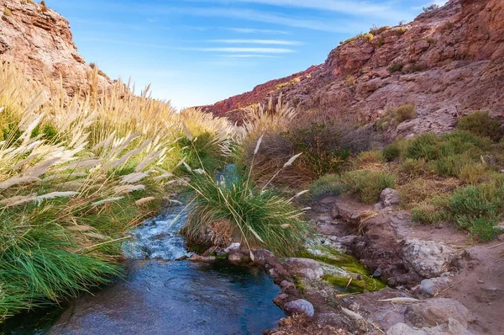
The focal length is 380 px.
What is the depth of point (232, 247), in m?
3.967
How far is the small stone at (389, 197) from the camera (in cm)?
533.4
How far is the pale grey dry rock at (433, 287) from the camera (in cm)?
316.4
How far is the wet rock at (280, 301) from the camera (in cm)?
296.5
